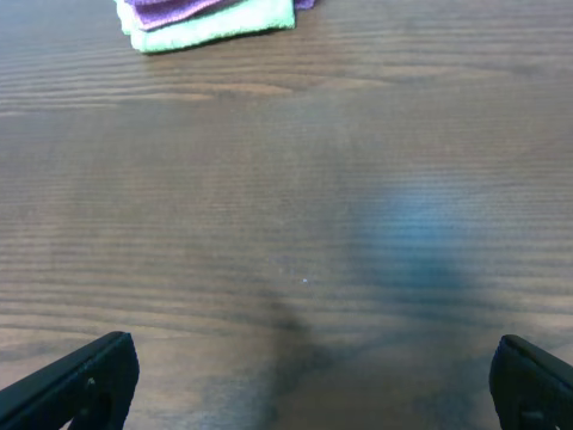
Query: Depth estimate for point column 503, row 296, please. Give it in centimetres.
Result: Approximately 18.4 cm.
Query: At what distance from the camera does point column 271, row 269 appear in centimetres?
Result: Depth: 21.3 cm.
Query: How do point column 214, row 361 and point column 201, row 247 compare, which is closer to the camera?
Result: Point column 214, row 361, it seems.
Query: camera to point column 36, row 182 distance pls
Give it in centimetres.
Result: I'd estimate 27.8 cm.
Query: How far does point column 143, row 346 lie from the point of view of this shot in centimetres?
Result: The depth is 20.1 cm.
